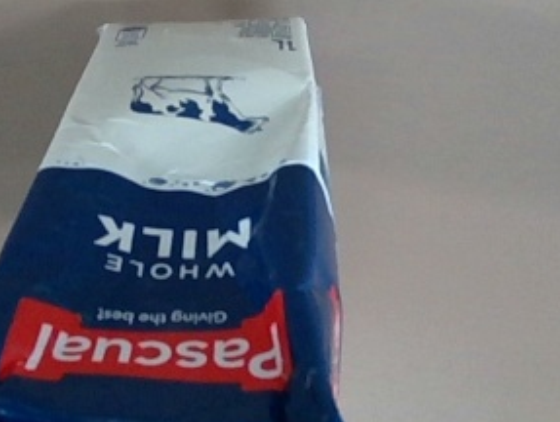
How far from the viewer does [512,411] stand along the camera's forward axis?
46.0 centimetres

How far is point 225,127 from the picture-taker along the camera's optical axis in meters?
0.18

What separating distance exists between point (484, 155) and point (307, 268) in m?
0.25

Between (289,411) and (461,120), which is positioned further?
(461,120)

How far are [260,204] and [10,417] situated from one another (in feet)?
0.22

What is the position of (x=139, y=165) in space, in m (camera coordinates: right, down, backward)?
(-0.032, -0.010, -0.169)

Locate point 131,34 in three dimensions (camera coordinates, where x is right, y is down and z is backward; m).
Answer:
(-0.048, -0.057, -0.240)

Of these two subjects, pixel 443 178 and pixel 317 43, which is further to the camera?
pixel 443 178

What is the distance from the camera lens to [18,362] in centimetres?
11.9

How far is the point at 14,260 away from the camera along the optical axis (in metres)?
0.14

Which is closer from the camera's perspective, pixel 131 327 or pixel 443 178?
pixel 131 327

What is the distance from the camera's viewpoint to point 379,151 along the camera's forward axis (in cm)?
36.4

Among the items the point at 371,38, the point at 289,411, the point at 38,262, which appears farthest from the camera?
the point at 371,38

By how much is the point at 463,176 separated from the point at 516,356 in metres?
0.12

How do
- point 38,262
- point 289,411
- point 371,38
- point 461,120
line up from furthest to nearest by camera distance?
point 461,120 → point 371,38 → point 38,262 → point 289,411

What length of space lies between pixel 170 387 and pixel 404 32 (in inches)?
9.89

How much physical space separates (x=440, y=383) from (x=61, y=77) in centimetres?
27.3

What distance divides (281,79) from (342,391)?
0.28 meters

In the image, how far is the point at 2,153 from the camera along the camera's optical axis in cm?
36.0

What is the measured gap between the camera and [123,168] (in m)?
0.17

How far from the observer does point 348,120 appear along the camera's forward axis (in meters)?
0.35

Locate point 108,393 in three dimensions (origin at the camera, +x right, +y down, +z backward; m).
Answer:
(-0.026, 0.028, -0.114)

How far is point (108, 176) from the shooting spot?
0.16 meters
